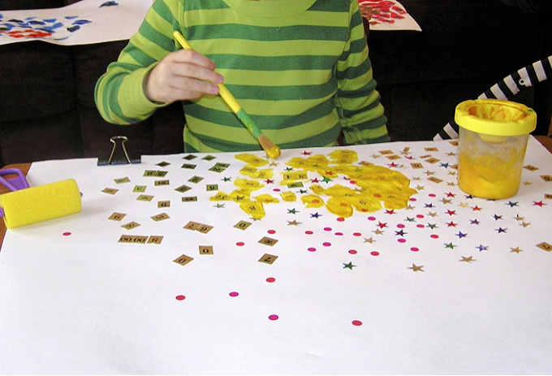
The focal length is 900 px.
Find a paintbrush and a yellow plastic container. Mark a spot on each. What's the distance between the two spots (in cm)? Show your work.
Paintbrush: pixel (238, 110), depth ≈ 96.8 cm
Yellow plastic container: pixel (492, 146), depth ≈ 89.5 cm
Difference in the image plane ≈ 25.8 cm
Depth difference = 96.8 - 89.5 = 7.3 cm
Straight-line distance = sqrt(difference in the image plane^2 + depth difference^2) = sqrt(25.8^2 + 7.3^2) = 26.8 cm
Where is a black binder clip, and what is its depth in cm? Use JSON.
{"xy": [118, 153], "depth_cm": 98.5}
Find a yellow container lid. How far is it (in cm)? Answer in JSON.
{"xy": [495, 117], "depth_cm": 94.9}
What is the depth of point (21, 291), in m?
0.759
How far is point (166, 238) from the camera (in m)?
0.829
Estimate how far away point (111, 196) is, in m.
0.906
